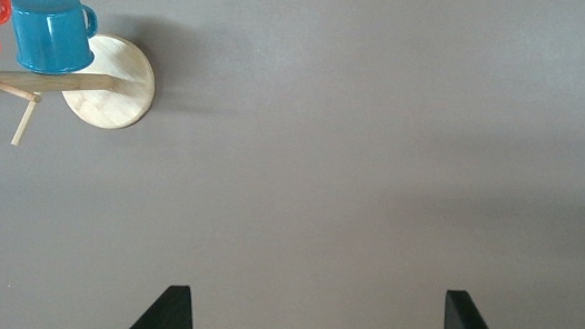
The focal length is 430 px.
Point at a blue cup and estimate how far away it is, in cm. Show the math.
Pixel: (55, 27)
Edge pixels: (15, 32), (96, 32)
Apparent span = 96 - 15 = 81 px
True span: about 8.5 cm
Depth = focal length * true span / apparent span = 430 * 8.5 / 81 = 45.1 cm
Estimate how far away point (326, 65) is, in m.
0.601
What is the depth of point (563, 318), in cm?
65.6
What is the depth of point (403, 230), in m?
0.638
